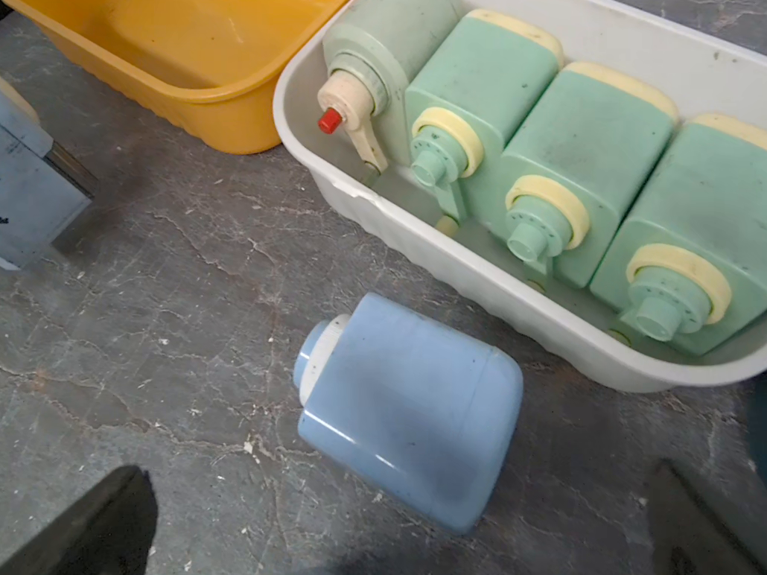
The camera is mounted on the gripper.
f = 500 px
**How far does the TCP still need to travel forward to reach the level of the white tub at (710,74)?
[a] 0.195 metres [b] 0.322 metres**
[a]

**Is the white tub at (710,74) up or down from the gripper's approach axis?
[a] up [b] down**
[a]

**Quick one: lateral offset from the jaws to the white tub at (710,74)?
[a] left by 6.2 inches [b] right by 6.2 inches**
[b]

